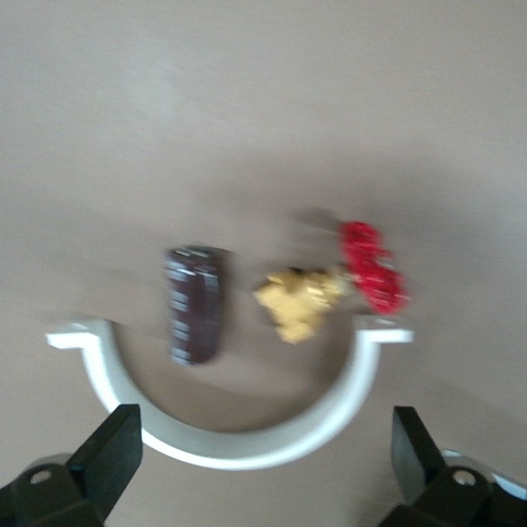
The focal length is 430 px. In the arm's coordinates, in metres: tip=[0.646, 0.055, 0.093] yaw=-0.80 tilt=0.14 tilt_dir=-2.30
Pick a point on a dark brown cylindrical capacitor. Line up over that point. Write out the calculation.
Dark brown cylindrical capacitor: at (193, 268)
Spot straight below the gripper: (274, 334)
Gap right in the image ≈ -0.039 m
Gap up in the image ≈ 0.049 m
Image right, in the arm's axes = (cos(yaw), sin(yaw)) = (cos(-0.80), sin(-0.80)) = (0.697, -0.717)
Image up, in the arm's axes = (-sin(yaw), cos(yaw)) = (0.717, 0.697)
Move = gap right × image right + gap up × image up = -0.039 × (0.697, -0.717) + 0.049 × (0.717, 0.697) = (0.008, 0.062) m
New position = tip + move = (0.646, 0.055) + (0.008, 0.062) = (0.654, 0.117) m
Distance to move = √(0.008² + 0.062²) = 0.063 m
Lined up already (within 0.02 m)? 0.063 ≥ 0.02, so no
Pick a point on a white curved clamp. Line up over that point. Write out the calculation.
White curved clamp: at (291, 439)
Spot straight below the gripper: (274, 334)
Gap right in the image ≈ 0.009 m
Gap up in the image ≈ -0.062 m
Image right, in the arm's axes = (cos(yaw), sin(yaw)) = (cos(-0.80), sin(-0.80)) = (0.697, -0.717)
Image up, in the arm's axes = (-sin(yaw), cos(yaw)) = (0.717, 0.697)
Move = gap right × image right + gap up × image up = 0.009 × (0.697, -0.717) + (-0.062) × (0.717, 0.697) = (-0.038, -0.050) m
New position = tip + move = (0.646, 0.055) + (-0.038, -0.050) = (0.608, 0.005) m
Distance to move = √((-0.038)² + (-0.050)²) = 0.063 m
Lined up already (within 0.02 m)? 0.063 ≥ 0.02, so no
